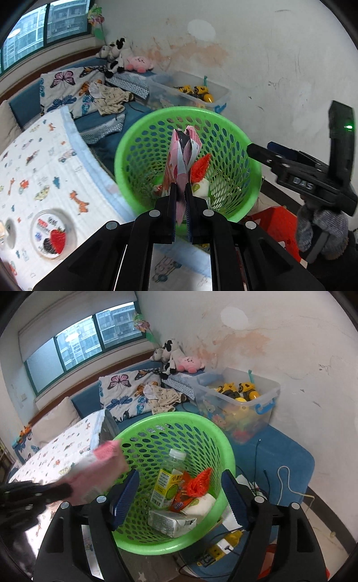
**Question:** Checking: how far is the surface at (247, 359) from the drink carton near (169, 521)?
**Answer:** 812 millimetres

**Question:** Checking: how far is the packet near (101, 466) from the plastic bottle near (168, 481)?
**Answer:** 179 millimetres

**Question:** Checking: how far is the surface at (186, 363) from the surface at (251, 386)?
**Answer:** 603 millimetres

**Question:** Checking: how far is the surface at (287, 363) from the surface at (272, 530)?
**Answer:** 682 millimetres

